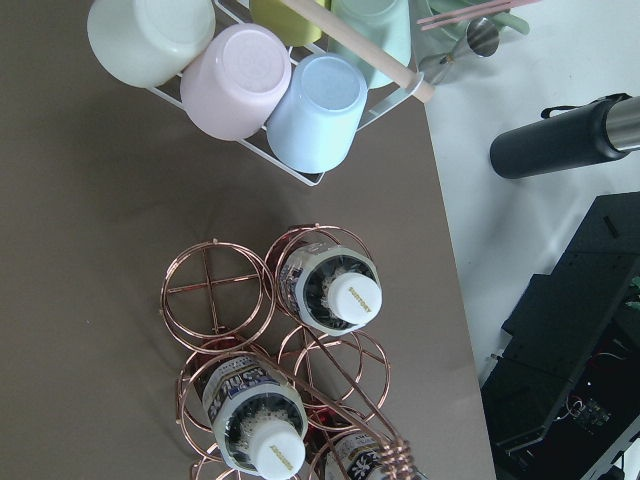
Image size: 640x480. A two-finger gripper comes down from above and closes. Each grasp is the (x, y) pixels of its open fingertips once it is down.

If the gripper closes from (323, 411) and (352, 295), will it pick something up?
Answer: No

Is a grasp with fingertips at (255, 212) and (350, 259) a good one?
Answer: No

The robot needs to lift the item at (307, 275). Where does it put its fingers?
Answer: [[313, 337], [360, 237]]

